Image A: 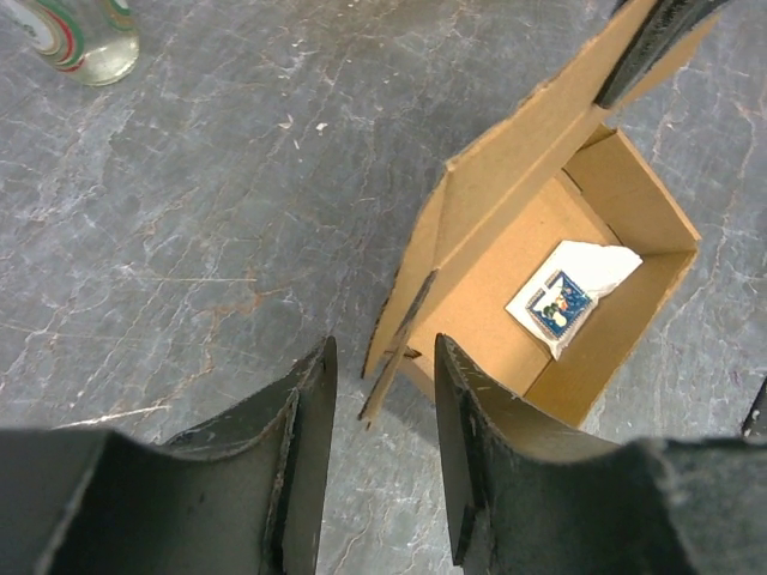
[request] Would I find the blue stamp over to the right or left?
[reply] right
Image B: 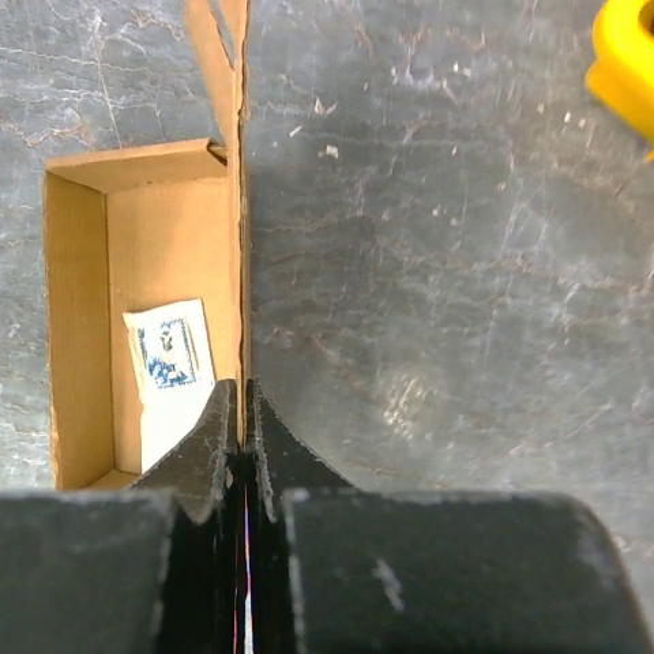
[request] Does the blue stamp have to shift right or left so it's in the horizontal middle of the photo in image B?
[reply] right
